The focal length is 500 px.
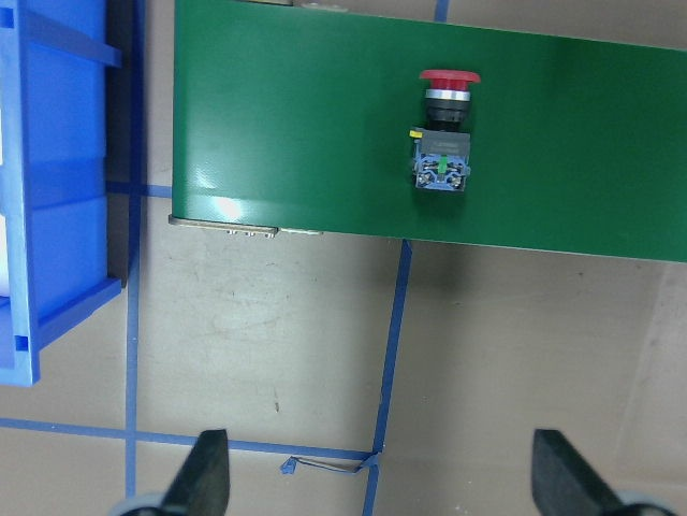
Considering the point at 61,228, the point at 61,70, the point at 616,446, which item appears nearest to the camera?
the point at 61,70

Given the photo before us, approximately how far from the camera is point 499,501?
504 millimetres

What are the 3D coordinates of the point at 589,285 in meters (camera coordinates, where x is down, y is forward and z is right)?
(0.023, 0.454, 0.222)

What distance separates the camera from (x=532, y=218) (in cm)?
36.9

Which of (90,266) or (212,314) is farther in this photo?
(212,314)

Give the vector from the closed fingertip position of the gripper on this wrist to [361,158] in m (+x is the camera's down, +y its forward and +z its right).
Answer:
(-0.130, 0.197, -0.002)

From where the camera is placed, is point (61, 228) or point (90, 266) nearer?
point (61, 228)

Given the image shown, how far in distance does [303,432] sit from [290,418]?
0.019 meters

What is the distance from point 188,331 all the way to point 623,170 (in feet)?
1.256

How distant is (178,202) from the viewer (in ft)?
1.184

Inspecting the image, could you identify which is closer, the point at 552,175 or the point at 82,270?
the point at 552,175

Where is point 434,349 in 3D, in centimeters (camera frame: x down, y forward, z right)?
(8.4, 46.6, 8.2)

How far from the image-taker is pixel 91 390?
46.9cm

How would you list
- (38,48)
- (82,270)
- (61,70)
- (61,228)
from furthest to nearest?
(82,270)
(61,228)
(61,70)
(38,48)

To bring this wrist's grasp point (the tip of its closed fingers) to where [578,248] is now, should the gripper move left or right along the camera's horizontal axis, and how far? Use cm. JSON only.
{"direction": "right", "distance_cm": 16.2}

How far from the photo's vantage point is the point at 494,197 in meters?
0.365

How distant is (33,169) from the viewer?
31.0 centimetres

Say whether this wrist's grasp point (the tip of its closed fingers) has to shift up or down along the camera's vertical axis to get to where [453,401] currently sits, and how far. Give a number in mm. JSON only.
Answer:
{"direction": "down", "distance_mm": 78}

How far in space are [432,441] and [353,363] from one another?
0.370ft

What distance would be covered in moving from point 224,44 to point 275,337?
250 millimetres

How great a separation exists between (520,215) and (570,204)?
0.124 ft

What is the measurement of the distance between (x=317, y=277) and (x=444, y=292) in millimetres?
117

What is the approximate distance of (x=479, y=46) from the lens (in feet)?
1.119

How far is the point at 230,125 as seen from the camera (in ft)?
1.149

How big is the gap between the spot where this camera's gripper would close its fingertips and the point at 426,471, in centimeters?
37.4

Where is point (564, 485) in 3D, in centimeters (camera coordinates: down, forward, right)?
(5.6, 12.4, 5.4)

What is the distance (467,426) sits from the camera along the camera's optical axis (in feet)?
1.589
